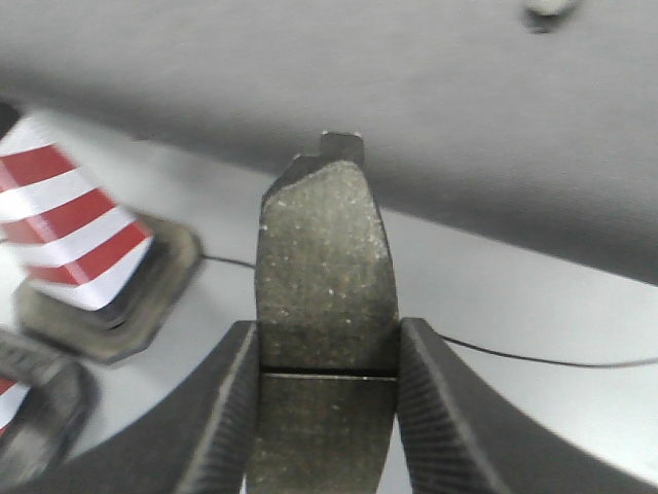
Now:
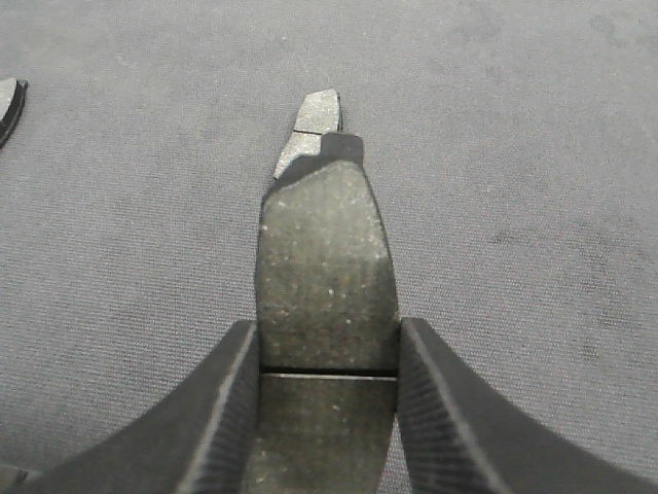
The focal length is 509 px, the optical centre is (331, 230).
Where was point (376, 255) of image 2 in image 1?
moved
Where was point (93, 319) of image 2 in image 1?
[387, 80]
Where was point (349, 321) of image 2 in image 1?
moved
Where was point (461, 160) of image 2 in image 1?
out of view
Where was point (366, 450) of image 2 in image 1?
moved
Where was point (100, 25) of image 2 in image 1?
out of view
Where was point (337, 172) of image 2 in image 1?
moved
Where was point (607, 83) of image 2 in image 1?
out of view
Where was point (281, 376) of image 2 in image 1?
moved
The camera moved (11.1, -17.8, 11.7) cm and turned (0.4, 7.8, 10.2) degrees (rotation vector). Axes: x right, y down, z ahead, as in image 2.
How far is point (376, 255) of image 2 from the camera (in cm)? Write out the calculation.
Same point in image 1: it moved, so can't triangulate
Depth by eye ~ 12.1 cm
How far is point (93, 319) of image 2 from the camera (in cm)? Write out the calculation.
Same point in image 1: (387, 80)
Lens distortion: small
Corrected for the turn = (387, 80) rotated by (-0.4, -7.8, -10.2) degrees = (291, 83)
Disparity in y = 83 - 319 = -236 px
Pixels from centre = 83 - 230 = -147 px
Depth = (focal length * move down - pixels from centre * move ahead) / disparity = (509 * (-17.8) - (-147) * 11.7) / (-236) = (-9060.2 - (-1719.9)) / (-236) = -7340.3 / (-236) = 31.1 cm
